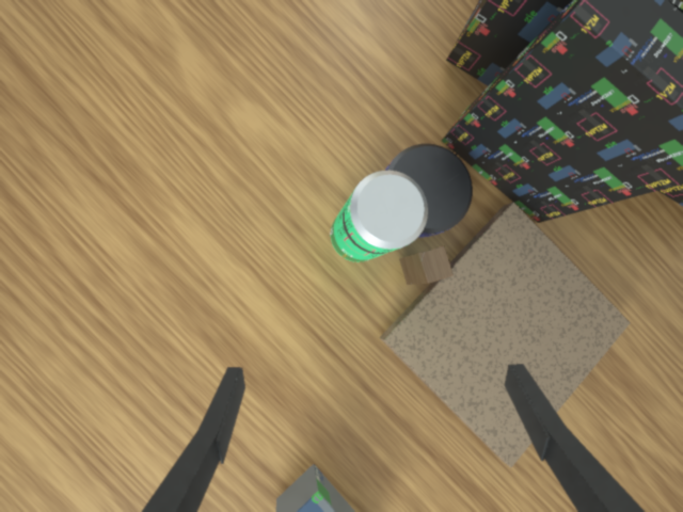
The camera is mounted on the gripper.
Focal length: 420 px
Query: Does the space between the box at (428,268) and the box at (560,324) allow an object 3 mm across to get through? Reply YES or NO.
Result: YES
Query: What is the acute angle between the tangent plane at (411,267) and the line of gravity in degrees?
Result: ~0 deg
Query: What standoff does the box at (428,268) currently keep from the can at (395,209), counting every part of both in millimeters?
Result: ~21 mm
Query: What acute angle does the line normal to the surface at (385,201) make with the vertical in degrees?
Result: ~0 deg
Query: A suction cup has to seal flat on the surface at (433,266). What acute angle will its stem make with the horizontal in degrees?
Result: ~90 deg
